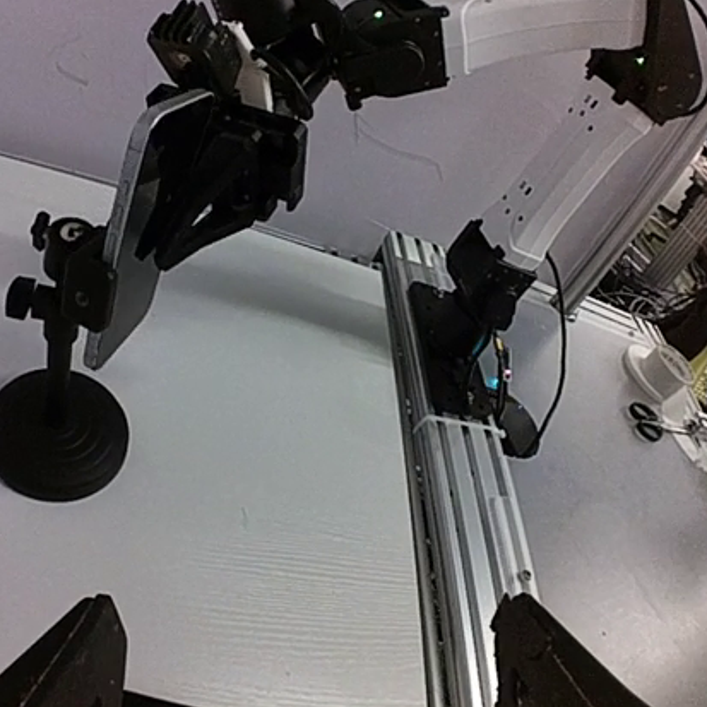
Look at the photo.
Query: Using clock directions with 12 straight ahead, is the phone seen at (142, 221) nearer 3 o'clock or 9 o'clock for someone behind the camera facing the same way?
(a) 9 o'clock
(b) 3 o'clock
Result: (a)
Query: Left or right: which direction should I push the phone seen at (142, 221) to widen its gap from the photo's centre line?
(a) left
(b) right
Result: (a)
